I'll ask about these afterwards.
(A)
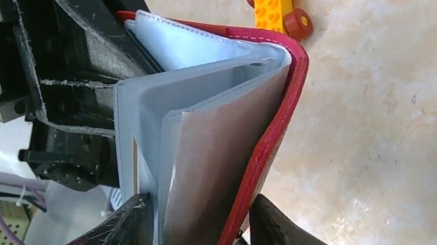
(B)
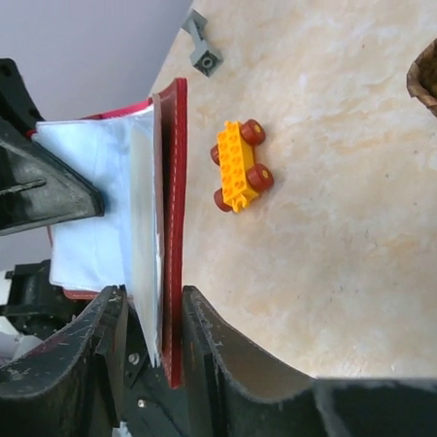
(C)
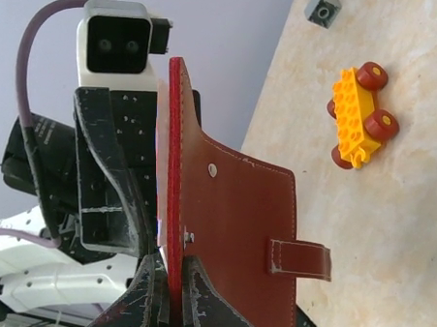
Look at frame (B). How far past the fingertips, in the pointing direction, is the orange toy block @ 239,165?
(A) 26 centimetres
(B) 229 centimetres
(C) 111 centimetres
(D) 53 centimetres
(A) 26 centimetres
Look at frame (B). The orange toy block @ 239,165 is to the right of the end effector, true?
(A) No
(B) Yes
(B) Yes
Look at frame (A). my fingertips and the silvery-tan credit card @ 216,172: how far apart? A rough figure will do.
4 centimetres
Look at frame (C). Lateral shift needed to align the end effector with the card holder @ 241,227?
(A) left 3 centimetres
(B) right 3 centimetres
(B) right 3 centimetres
